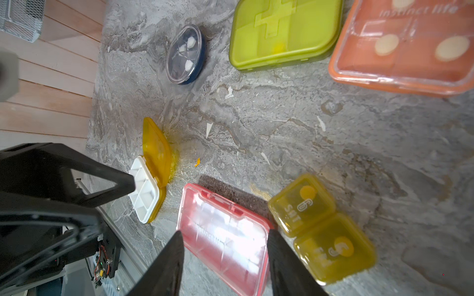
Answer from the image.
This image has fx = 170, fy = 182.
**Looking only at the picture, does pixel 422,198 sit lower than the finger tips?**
No.

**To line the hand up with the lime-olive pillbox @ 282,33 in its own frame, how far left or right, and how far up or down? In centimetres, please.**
Right by 4.5 centimeters, up by 10.5 centimeters.

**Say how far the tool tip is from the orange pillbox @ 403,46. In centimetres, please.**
Around 14.8 centimeters.

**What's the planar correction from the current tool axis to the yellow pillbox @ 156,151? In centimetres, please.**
Left by 11.4 centimeters, down by 3.6 centimeters.

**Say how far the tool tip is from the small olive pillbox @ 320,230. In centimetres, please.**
Around 6.2 centimeters.

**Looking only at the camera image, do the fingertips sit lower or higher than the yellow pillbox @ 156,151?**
Lower.

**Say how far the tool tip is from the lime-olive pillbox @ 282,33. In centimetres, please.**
Around 15.4 centimeters.

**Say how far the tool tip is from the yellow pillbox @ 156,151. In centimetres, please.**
Around 20.6 centimeters.

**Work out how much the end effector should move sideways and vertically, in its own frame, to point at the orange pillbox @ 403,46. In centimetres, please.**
Right by 10.3 centimeters, up by 9.3 centimeters.

